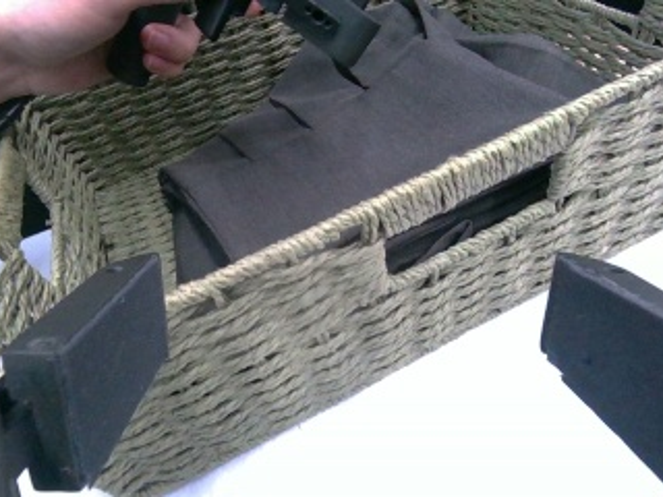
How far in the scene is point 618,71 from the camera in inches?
12.06

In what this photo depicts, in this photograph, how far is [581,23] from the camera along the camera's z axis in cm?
31.7

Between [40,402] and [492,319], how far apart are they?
0.22 metres

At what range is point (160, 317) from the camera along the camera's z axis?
91 millimetres

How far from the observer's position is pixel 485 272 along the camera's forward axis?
0.693 ft

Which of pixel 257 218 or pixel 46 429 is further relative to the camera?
pixel 257 218

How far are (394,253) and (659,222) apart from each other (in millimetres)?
162

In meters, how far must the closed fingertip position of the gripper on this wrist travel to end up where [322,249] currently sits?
0.04

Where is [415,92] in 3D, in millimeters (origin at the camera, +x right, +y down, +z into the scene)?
(51, -96, 278)

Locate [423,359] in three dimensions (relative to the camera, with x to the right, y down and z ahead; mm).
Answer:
(48, 58, 239)

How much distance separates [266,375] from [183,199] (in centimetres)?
13.8

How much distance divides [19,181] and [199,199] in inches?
3.75

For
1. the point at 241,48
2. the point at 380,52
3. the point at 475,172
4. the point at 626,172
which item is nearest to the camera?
the point at 475,172

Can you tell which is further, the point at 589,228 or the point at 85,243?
the point at 85,243

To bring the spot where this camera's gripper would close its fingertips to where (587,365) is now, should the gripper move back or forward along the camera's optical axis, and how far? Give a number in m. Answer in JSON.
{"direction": "back", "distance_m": 0.027}

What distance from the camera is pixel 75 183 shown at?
321mm

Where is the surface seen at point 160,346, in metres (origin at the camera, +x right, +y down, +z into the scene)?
(-0.035, 0.020, 0.091)

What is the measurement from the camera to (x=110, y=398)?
72 millimetres

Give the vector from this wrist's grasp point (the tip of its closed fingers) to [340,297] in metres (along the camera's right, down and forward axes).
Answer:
(-0.001, 0.012, 0.059)

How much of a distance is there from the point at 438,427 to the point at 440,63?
0.690 ft

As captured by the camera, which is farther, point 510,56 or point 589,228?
point 510,56

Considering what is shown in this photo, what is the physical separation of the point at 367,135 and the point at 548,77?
11.8 cm

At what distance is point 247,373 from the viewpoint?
176 millimetres

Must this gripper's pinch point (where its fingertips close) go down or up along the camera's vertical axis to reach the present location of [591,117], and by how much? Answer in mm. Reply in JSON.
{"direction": "up", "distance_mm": 56}

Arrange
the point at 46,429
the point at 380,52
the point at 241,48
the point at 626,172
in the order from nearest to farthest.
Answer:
the point at 46,429 → the point at 626,172 → the point at 380,52 → the point at 241,48

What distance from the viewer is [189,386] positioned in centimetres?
16.8

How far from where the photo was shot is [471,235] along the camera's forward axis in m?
0.21
